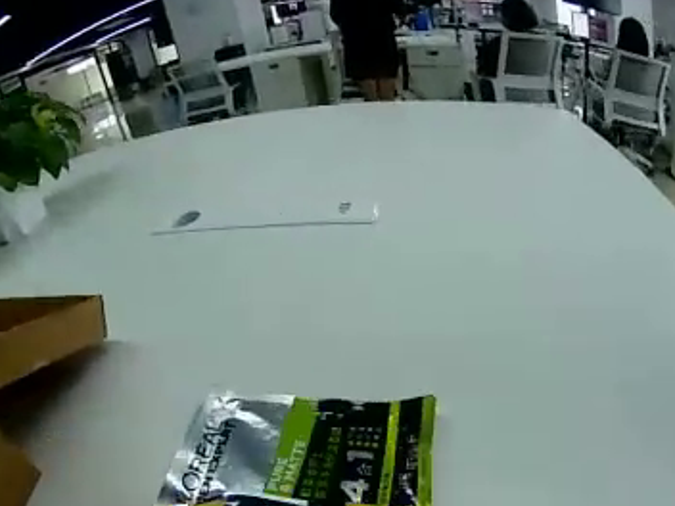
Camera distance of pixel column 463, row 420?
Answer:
roughly 226 millimetres
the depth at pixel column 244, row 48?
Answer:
roughly 4895 millimetres
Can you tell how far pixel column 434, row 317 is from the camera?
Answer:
roughly 305 millimetres
